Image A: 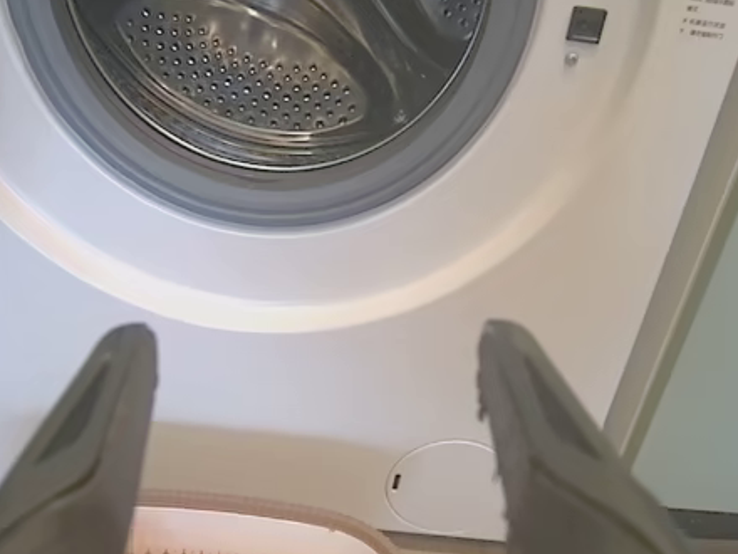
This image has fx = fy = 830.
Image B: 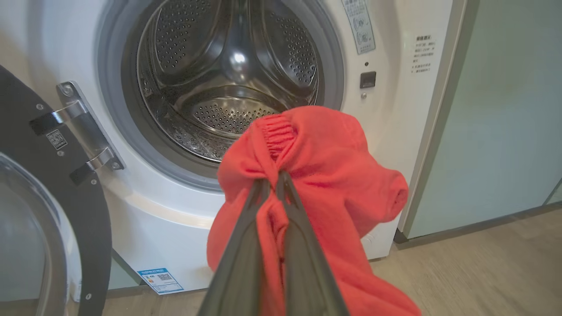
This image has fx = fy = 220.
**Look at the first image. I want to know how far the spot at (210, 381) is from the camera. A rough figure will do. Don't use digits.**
sixty-five centimetres

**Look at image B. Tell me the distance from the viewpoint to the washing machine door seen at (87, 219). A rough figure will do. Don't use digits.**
twenty-eight centimetres

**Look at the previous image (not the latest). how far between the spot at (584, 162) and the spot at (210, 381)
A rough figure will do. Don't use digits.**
thirty-two centimetres

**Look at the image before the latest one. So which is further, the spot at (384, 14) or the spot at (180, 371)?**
the spot at (180, 371)

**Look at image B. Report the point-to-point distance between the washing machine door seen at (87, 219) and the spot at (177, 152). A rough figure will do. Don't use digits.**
sixteen centimetres

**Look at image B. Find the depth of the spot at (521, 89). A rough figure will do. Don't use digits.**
thirty-four centimetres

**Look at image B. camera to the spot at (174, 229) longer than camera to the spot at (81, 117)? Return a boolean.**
true

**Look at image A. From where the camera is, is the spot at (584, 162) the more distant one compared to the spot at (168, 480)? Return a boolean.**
false

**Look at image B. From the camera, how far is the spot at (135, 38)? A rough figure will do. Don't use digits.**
twenty-six centimetres

